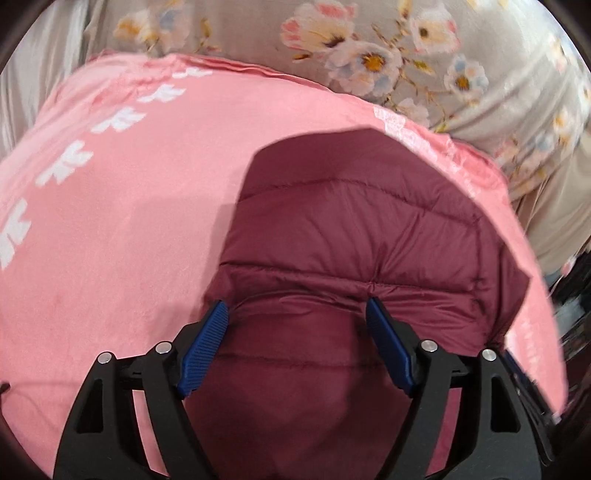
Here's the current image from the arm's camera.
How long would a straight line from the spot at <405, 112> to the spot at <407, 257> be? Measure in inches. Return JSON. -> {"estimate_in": 27}
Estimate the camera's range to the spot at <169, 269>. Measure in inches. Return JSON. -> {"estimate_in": 7}
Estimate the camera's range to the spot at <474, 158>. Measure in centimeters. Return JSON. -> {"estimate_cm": 56}
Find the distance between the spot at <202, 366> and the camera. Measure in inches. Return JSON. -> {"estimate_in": 3}
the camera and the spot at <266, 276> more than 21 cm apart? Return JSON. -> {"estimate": false}
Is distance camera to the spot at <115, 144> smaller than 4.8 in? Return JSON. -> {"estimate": false}
